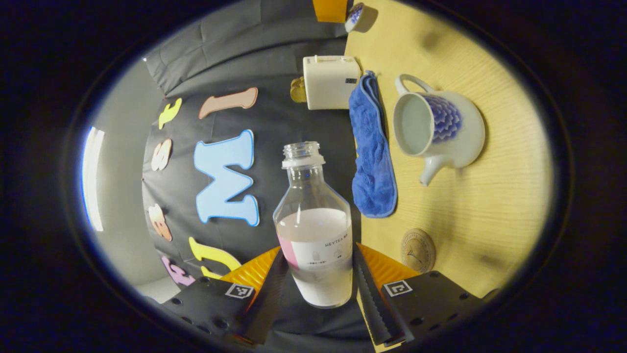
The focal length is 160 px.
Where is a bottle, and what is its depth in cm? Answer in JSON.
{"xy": [312, 212], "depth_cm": 9.8}
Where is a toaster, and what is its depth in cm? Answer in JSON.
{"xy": [331, 72], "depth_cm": 33.4}
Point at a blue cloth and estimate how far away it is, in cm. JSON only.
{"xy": [375, 192], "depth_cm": 33.4}
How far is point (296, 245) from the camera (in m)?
0.10
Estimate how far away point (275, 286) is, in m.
0.08
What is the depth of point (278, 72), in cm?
60.7
